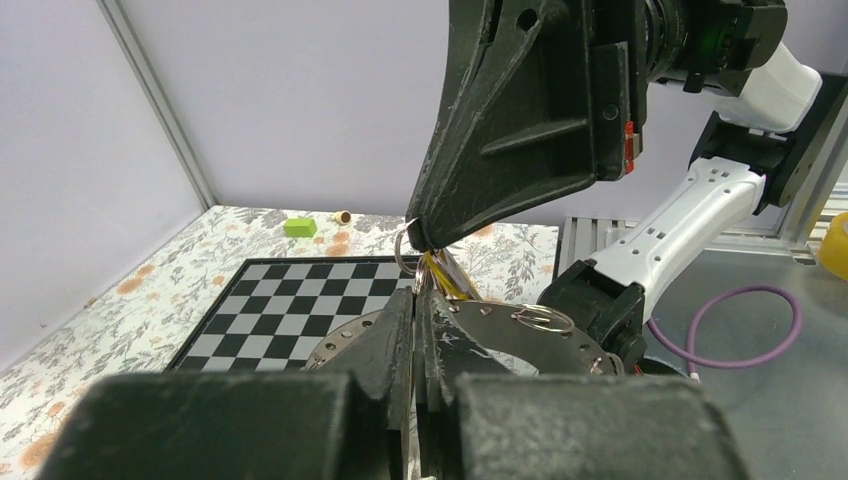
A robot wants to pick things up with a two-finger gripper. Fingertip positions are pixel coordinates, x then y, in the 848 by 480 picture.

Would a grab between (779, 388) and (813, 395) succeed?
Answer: No

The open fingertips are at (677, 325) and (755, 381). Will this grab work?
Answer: Yes

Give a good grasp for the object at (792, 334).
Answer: [[763, 341], [797, 362]]

